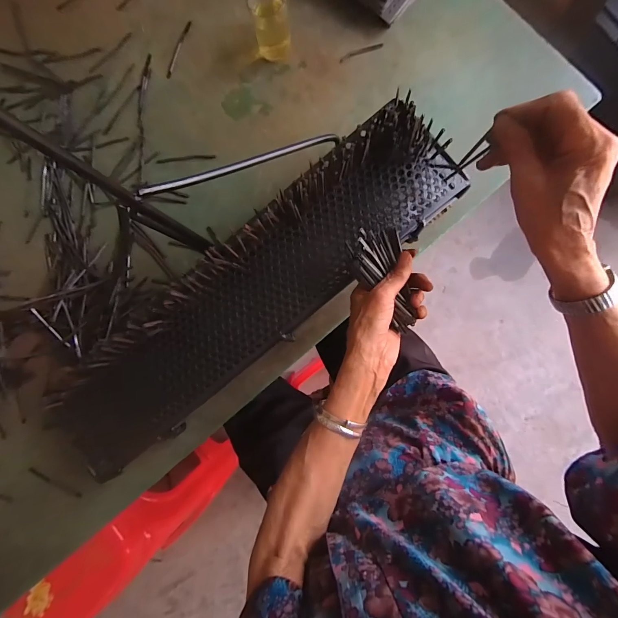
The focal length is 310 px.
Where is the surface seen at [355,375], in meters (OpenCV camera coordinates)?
(0.047, 0.067, 0.318)

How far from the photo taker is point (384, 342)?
1.066 ft

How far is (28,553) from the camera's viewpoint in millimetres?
491

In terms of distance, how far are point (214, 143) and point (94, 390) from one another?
39.9 cm

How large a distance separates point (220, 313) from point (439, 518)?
12.45 inches

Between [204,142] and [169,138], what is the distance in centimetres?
5.9

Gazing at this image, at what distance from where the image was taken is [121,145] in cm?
51.1

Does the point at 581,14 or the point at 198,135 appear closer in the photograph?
the point at 198,135

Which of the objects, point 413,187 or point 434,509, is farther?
point 413,187

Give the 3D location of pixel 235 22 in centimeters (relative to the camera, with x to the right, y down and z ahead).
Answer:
(-11.7, -45.8, 50.0)

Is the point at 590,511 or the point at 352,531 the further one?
the point at 352,531

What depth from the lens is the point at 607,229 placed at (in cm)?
105.8

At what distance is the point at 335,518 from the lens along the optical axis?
0.343 m

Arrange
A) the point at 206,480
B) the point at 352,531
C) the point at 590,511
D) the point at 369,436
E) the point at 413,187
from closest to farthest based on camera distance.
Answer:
the point at 590,511
the point at 352,531
the point at 413,187
the point at 369,436
the point at 206,480

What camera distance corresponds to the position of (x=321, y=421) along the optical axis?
1.072ft

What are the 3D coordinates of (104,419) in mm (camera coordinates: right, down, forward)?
(-277, 149, 423)

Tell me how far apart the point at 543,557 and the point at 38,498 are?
0.678 m

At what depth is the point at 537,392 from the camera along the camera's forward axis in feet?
3.320

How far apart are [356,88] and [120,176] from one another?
393 mm

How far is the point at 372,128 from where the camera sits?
37.8cm

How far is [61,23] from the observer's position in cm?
50.9

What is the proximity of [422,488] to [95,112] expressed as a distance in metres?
0.708

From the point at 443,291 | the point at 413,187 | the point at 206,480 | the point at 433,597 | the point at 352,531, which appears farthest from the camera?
the point at 443,291
